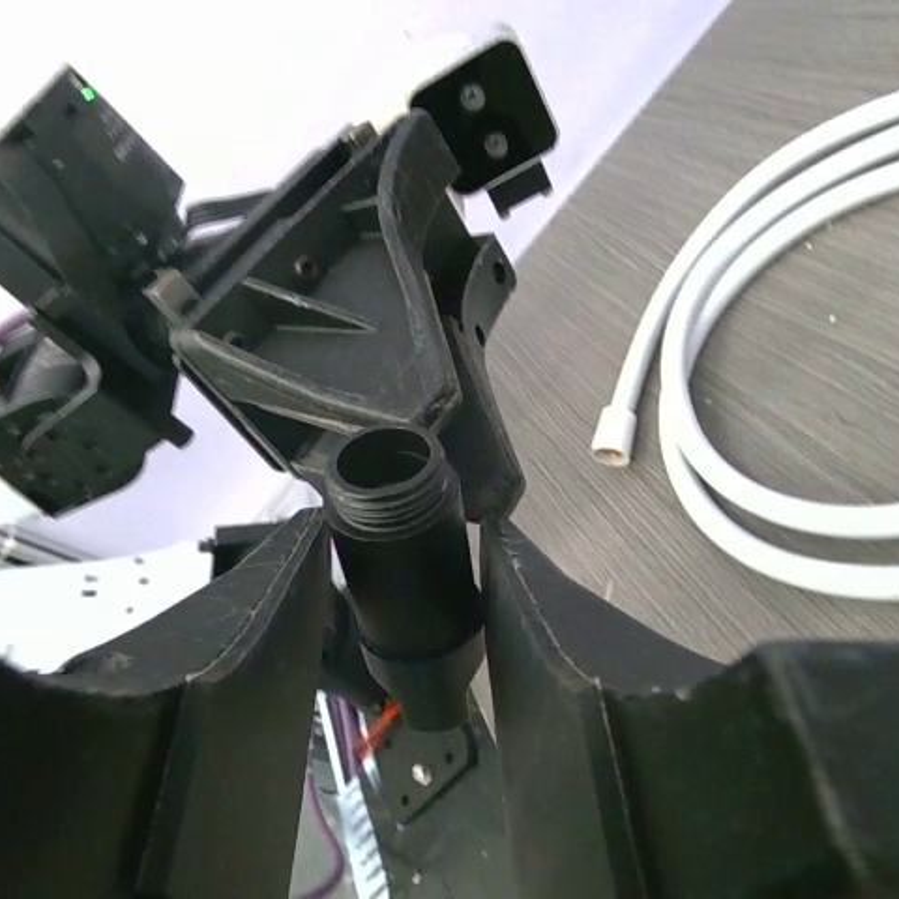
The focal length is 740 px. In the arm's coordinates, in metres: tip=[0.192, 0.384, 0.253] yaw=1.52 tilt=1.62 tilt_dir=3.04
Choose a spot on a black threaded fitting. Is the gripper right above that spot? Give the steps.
Black threaded fitting: pixel (405, 542)
Going straight down, the gripper lands at: (871, 809)
Gap right in the image: about 0.018 m (as if seen from straight overhead; perspective puts the point's pixel left of the landing spot)
Gap up in the image: about -0.020 m (as if seen from straight overhead; perspective puts the point's pixel above the landing spot)
Image right, in the arm's axes = (cos(yaw), sin(yaw)) = (cos(1.52), sin(1.52)) = (0.051, 0.999)
Image up, in the arm's axes = (-sin(yaw), cos(yaw)) = (-0.999, 0.051)
Move = gap right * image right + gap up * image up = 0.018 * (0.051, 0.999) + (-0.020) * (-0.999, 0.051) = (0.021, 0.017) m
Target = tip + move = (0.192, 0.384) + (0.021, 0.017) = (0.213, 0.401) m
Length of the move = sqrt(0.021^2 + 0.017^2) = 0.027 m
Lined up (within 0.02 m)? 0.027 >= 0.02, so no
